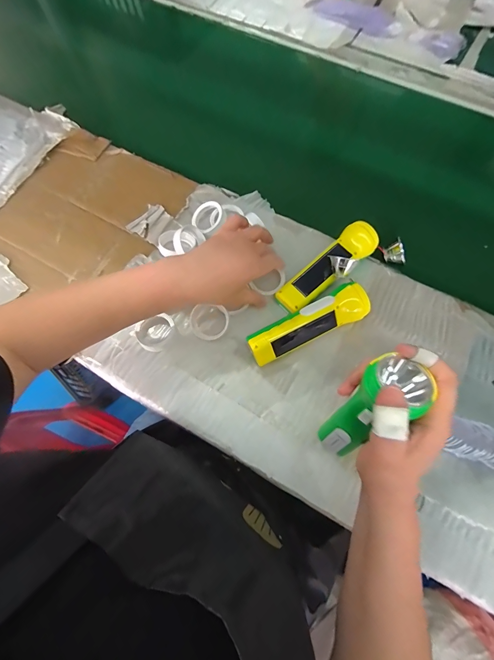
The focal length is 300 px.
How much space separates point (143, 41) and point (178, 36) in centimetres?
12.9

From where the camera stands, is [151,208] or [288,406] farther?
[151,208]

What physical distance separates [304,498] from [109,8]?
1237 millimetres

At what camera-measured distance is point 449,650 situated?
0.47m

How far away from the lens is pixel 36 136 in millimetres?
542

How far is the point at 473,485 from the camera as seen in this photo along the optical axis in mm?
364

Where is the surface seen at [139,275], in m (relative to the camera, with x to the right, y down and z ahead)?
(-0.112, -0.056, 0.318)

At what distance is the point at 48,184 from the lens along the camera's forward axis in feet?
1.68

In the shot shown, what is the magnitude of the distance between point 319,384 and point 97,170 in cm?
50.6

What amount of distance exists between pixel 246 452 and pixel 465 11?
101.0cm

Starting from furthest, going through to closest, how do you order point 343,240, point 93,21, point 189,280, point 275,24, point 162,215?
point 93,21 → point 275,24 → point 162,215 → point 343,240 → point 189,280

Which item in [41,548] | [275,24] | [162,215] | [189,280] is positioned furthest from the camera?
[275,24]

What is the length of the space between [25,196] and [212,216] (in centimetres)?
32.0

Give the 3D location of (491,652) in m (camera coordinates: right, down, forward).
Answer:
(0.355, 0.467, 0.440)

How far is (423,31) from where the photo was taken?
63.0 centimetres

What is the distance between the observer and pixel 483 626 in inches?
18.47

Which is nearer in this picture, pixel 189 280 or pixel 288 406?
pixel 189 280

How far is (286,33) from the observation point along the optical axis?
0.64m

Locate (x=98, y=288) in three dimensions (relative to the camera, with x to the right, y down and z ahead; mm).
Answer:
(-150, -42, 307)

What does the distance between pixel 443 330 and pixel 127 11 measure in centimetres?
108.2

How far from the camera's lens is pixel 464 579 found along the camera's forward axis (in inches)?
12.96

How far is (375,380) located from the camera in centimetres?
24.1

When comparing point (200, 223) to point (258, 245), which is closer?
point (258, 245)
